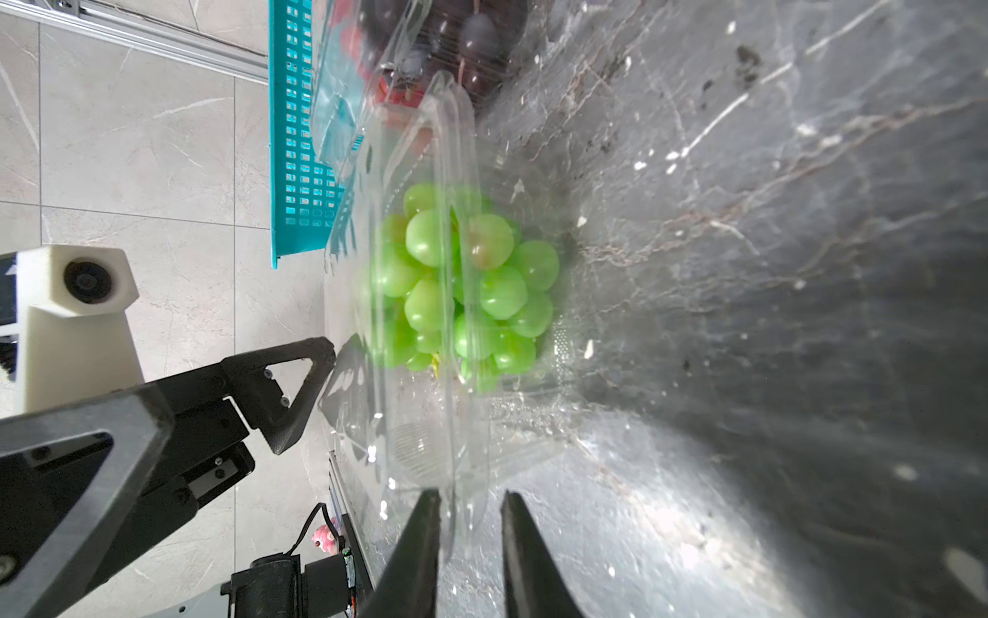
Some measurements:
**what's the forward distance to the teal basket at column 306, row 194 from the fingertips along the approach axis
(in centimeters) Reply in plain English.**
Depth-wise, along the approach, the teal basket at column 306, row 194 lies in front of the fingers by 32.2 centimeters.

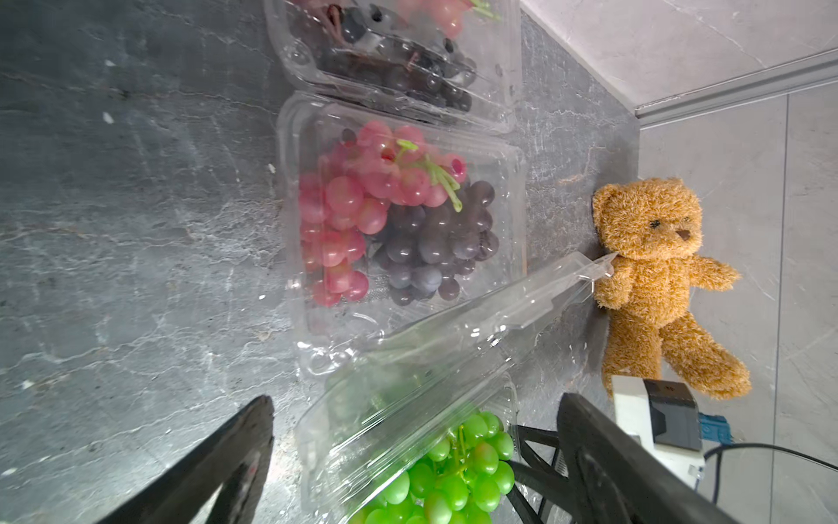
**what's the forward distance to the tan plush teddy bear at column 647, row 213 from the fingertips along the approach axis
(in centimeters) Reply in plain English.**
Depth-wise, along the approach, the tan plush teddy bear at column 647, row 213 lies in front of the fingers by 31.1 centimeters.

